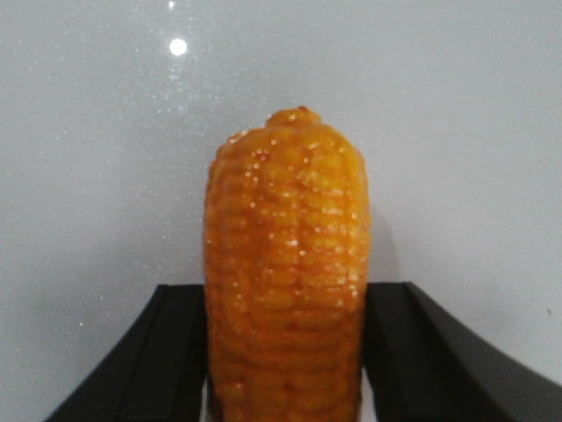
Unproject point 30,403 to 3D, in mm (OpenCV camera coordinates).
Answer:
(-79, 65, 139)

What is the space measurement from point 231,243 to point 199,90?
75 millimetres

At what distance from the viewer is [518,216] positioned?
0.450 ft

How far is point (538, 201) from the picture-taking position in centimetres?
13.7

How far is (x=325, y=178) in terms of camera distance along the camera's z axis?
95 millimetres

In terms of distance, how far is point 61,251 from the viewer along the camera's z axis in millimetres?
145

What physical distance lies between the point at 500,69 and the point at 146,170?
0.12 m

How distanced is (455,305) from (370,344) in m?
0.05

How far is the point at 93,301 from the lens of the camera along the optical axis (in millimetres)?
142

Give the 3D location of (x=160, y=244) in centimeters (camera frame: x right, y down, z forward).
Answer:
(-3.9, 1.5, 14.3)

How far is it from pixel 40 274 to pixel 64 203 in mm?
25

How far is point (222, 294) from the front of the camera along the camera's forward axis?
3.76 inches

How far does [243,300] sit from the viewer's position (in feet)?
0.31

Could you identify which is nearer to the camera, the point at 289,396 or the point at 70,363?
the point at 289,396

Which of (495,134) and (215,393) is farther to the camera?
(495,134)

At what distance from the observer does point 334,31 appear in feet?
0.49

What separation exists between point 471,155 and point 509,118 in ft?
0.06

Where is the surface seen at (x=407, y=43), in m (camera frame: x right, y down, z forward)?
(0.044, -0.053, 0.147)

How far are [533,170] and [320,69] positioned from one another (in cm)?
7.6

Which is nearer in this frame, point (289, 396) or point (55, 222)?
point (289, 396)

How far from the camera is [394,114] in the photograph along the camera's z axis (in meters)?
0.14
